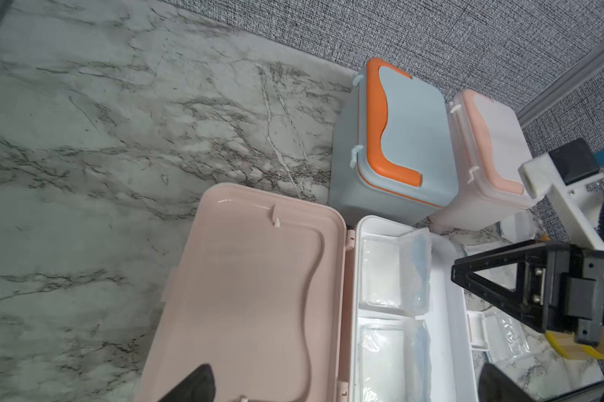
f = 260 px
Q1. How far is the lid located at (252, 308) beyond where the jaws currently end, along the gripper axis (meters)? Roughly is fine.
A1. Approximately 0.14 meters.

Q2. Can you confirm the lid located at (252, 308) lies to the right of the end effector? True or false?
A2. False.

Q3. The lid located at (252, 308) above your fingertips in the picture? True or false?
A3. True.

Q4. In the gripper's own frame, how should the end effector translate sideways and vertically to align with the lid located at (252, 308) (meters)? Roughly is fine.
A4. 0.09 meters to the left; 0.10 meters down.

